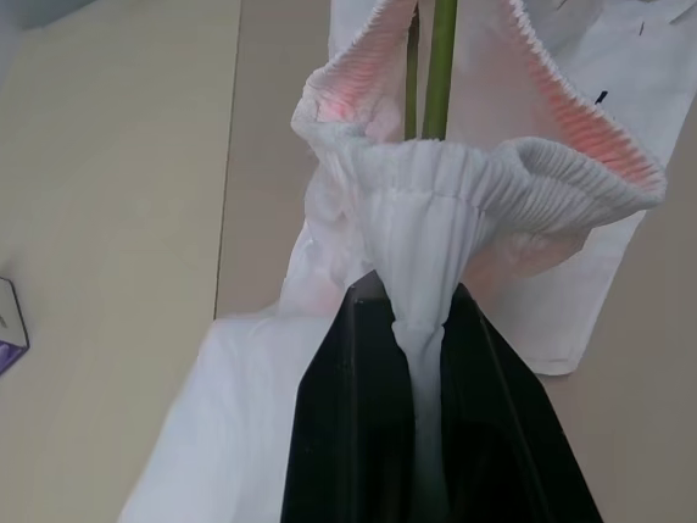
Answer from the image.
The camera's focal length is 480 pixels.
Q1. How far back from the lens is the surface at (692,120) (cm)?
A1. about 24.8 centimetres

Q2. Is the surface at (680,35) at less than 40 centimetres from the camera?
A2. yes

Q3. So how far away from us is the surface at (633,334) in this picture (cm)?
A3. about 21.3 centimetres

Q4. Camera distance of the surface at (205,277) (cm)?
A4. about 33.6 centimetres

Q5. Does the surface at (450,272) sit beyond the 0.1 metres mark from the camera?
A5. no

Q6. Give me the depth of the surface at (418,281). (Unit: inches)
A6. about 2.6 inches

